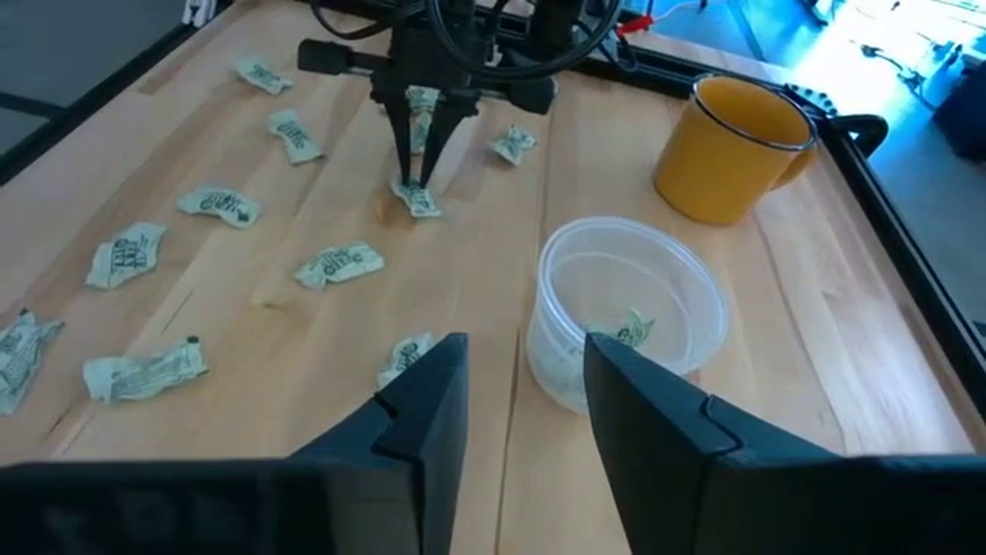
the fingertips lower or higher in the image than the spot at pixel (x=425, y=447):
Higher.
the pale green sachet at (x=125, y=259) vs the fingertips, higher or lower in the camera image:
Higher.
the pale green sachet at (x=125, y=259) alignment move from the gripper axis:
238 millimetres left, 45 millimetres down.
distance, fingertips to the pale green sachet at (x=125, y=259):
312 millimetres.
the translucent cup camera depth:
323 millimetres.
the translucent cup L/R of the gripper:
Right.
